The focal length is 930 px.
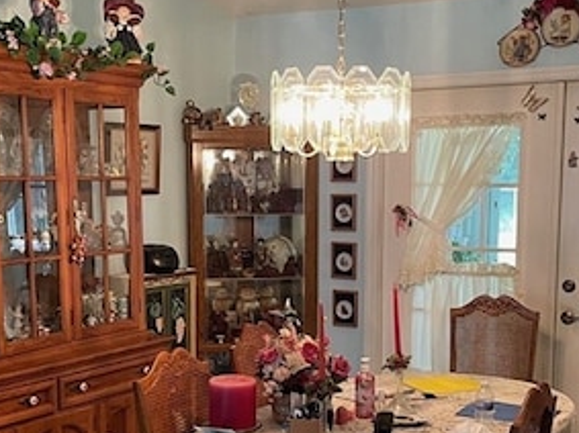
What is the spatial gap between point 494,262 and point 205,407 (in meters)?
1.99

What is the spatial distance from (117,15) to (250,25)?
1.31m

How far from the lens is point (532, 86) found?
4369 mm

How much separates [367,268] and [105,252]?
152cm

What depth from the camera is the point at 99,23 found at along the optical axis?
4348mm

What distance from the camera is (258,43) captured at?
512 centimetres

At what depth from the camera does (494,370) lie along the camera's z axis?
13.2 ft

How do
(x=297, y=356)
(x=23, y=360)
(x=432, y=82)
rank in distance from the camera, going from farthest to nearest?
(x=432, y=82), (x=23, y=360), (x=297, y=356)

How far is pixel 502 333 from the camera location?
160 inches

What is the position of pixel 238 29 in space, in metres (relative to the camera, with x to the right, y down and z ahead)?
(-0.27, -1.00, 5.17)

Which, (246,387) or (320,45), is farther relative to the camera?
(320,45)

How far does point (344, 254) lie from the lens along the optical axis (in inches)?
191

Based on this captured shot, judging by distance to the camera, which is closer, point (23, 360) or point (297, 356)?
point (297, 356)

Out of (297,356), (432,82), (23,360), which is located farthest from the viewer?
(432,82)

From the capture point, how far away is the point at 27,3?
3.98 metres

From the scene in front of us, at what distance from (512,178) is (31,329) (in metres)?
2.31

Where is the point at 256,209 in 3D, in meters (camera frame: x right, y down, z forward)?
(-0.17, -0.03, 4.89)

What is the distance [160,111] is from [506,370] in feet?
6.85

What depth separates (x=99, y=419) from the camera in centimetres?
363

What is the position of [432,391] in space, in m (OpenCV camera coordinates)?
(0.50, 0.61, 3.21)

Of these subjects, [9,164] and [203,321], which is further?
[203,321]

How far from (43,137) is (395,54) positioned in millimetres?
1923

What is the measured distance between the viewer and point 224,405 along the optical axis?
2.76 m
